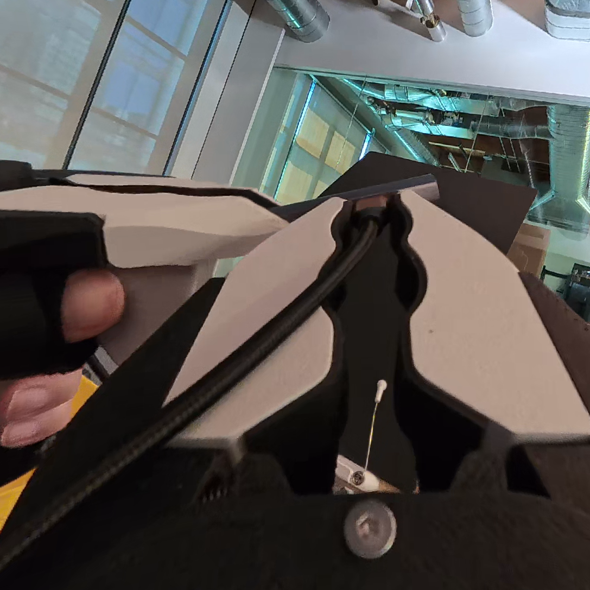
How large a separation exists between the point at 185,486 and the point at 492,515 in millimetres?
39

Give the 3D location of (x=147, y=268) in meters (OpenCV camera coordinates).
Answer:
(-0.043, -0.010, 0.145)

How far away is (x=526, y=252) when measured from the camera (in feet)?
9.468

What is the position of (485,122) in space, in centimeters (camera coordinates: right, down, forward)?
(201.0, -182.5, 411.1)

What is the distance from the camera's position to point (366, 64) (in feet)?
10.230

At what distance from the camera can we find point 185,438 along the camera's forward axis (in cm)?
7.2

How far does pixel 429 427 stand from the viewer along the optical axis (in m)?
0.073

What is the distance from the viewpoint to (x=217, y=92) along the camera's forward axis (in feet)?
12.015

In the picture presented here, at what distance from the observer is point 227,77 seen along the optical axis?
3.684 meters

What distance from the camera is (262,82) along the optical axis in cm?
349.2

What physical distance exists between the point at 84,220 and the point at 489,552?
120 millimetres

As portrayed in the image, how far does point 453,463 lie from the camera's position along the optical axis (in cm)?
7.3

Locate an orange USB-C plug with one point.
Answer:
(369, 202)
